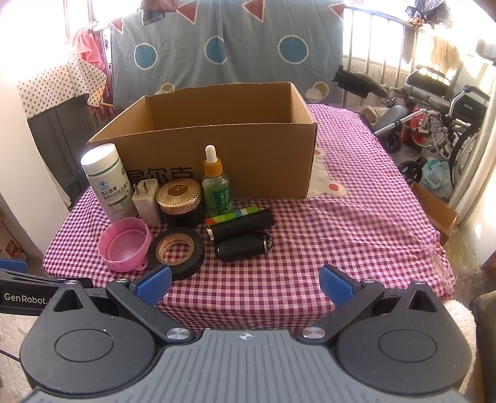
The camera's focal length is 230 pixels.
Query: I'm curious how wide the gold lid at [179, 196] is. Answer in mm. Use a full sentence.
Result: The width across the gold lid at [179, 196] works out to 53 mm.
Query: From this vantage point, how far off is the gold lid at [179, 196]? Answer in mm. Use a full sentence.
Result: The camera sees the gold lid at [179, 196] at a depth of 254 mm.
